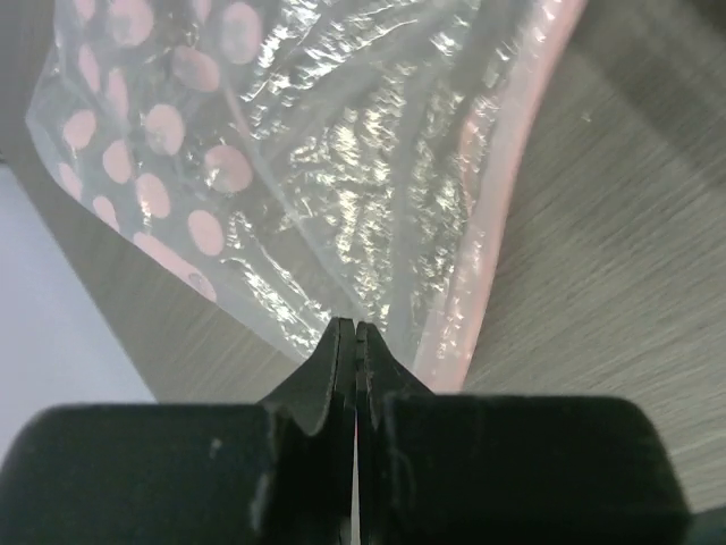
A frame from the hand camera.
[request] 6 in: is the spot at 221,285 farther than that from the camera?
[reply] yes
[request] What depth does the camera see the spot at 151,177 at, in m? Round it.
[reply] 0.26 m
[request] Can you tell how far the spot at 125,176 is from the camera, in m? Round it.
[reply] 0.27 m
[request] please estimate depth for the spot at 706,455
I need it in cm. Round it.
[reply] 20 cm
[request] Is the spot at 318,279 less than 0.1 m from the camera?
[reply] no
